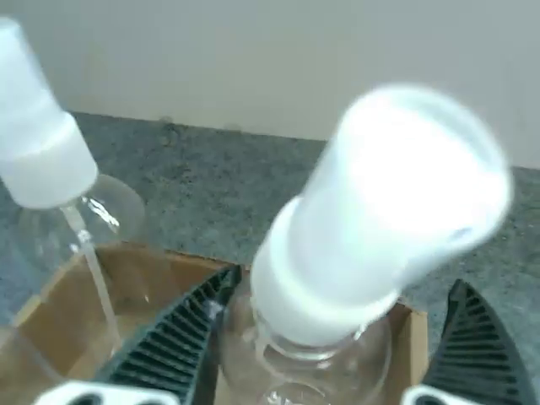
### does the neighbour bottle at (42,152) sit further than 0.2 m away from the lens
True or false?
False

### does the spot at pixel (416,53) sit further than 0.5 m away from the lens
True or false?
False

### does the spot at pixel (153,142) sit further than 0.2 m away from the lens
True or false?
True

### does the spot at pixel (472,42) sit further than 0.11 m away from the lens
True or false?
True

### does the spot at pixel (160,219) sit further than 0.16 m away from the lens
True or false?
True

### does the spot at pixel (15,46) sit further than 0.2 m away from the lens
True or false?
False

